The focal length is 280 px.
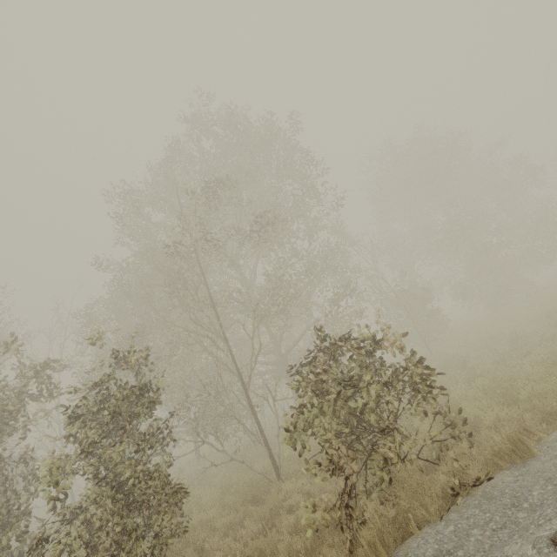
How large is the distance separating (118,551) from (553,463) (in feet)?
21.8

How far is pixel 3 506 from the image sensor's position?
20.6 feet

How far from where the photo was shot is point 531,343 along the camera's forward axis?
33.2 feet

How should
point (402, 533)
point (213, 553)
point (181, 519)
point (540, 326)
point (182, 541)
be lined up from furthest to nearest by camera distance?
point (540, 326)
point (181, 519)
point (182, 541)
point (213, 553)
point (402, 533)

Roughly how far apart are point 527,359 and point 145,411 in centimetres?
1075

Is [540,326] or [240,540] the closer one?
[240,540]

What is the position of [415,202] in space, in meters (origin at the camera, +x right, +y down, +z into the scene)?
(13.07, -7.26, 26.55)

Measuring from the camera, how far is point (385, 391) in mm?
4723

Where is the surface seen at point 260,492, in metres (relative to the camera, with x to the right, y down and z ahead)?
(-0.48, 5.74, 7.49)

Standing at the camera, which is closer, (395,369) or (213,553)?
(395,369)

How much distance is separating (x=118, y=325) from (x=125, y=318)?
570mm

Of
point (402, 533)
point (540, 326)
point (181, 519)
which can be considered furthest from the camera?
point (540, 326)

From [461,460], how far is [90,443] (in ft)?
19.8

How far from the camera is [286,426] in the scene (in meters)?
4.62

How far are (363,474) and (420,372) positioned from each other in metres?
3.51

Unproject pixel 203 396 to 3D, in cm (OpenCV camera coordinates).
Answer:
(-349, 547, 1292)

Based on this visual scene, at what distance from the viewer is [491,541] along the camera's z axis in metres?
3.00

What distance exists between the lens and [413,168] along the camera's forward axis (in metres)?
26.4

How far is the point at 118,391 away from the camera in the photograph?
16.1ft

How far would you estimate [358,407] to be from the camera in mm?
4930

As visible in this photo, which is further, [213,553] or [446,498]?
[213,553]

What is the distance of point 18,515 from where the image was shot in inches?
239
